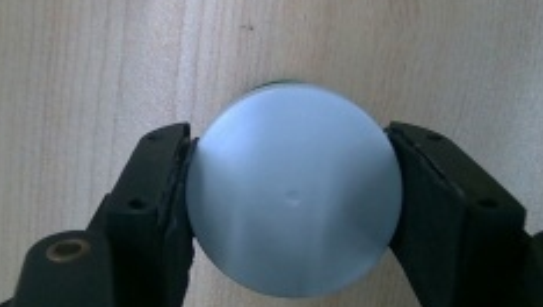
[request] the camera and pixel (x=3, y=80) more than 27 cm apart? (yes/no)
[reply] no
[request] Can you see whether pixel (x=149, y=8) or the round grey cap at (x=295, y=191) is farther from the camera?
[reply] pixel (x=149, y=8)
[request] Taking 5 cm as the threshold, is pixel (x=307, y=138) beyond it from the camera? (yes/no)
[reply] yes
[request] How far into the scene is pixel (x=103, y=261), counting from the camera?
[reply] 6.6 cm
